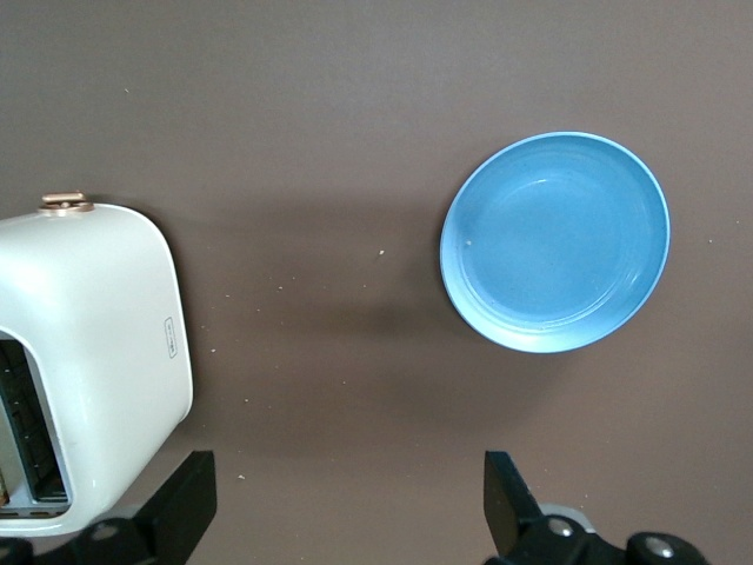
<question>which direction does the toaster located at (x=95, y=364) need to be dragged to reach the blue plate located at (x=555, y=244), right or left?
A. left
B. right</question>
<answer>B</answer>
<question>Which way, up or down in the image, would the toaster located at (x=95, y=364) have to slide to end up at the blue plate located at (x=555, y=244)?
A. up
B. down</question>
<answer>A</answer>
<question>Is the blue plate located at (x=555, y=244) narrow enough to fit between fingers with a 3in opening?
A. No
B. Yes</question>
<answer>A</answer>
